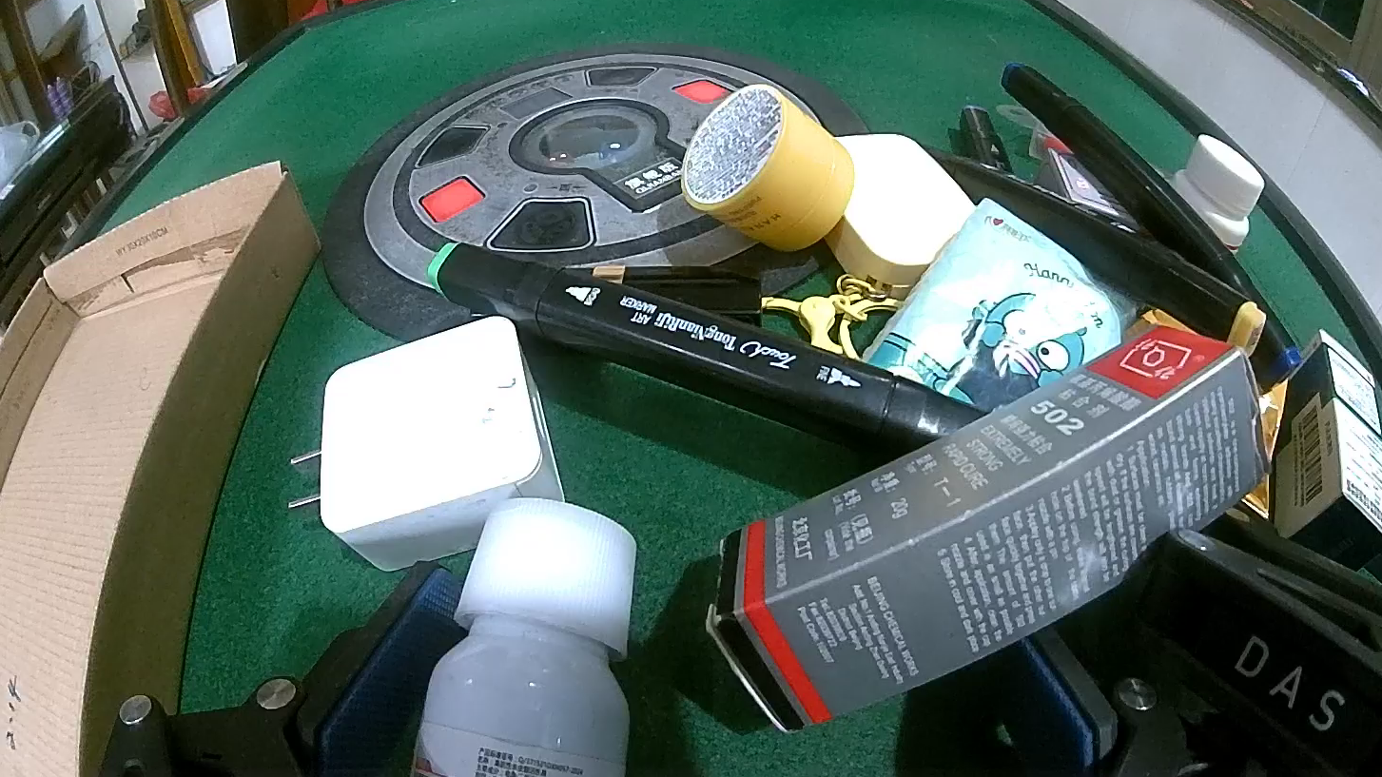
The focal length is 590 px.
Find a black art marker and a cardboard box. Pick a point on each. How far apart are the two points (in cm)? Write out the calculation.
Black art marker: pixel (716, 356), depth ≈ 11.2 cm
Cardboard box: pixel (948, 553), depth ≈ 6.9 cm
Difference in the image plane ≈ 4.1 cm
Depth difference = 11.2 - 6.9 = 4.3 cm
Distance = sqrt(difference in the image plane^2 + depth difference^2) = sqrt(4.1^2 + 4.3^2) = 5.9 cm
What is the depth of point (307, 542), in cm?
10.9
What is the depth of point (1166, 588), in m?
0.06
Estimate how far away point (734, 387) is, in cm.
11.2
